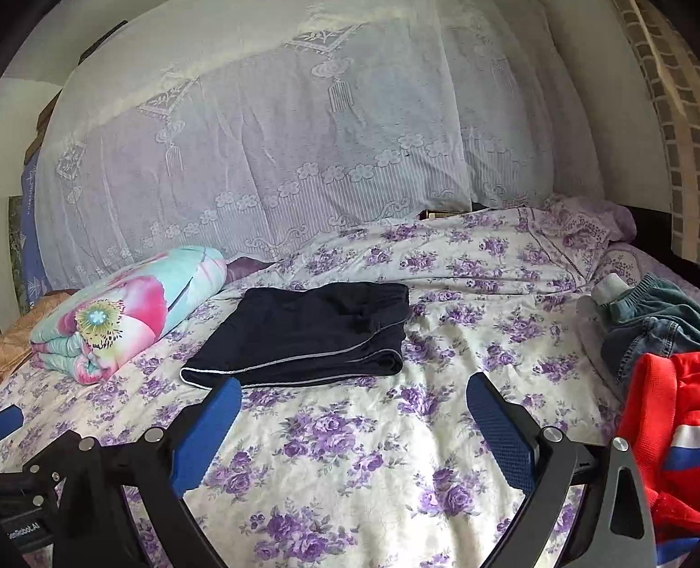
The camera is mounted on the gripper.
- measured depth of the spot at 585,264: 395mm.
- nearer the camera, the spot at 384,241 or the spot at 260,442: The spot at 260,442.
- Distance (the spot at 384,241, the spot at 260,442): 407mm.
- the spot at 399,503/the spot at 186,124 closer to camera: The spot at 399,503.
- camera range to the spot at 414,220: 561mm.
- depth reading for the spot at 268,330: 352mm.
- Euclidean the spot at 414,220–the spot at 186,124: 622mm.
